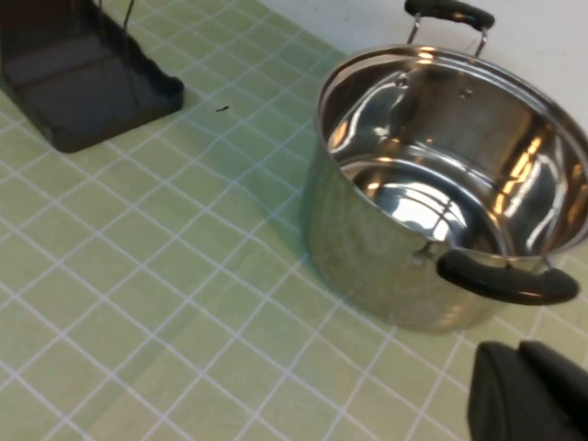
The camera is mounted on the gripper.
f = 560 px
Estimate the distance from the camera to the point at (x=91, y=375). roughly 39 cm
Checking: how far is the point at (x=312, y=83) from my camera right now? roughly 65 cm
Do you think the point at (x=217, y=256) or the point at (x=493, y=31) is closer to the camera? the point at (x=217, y=256)
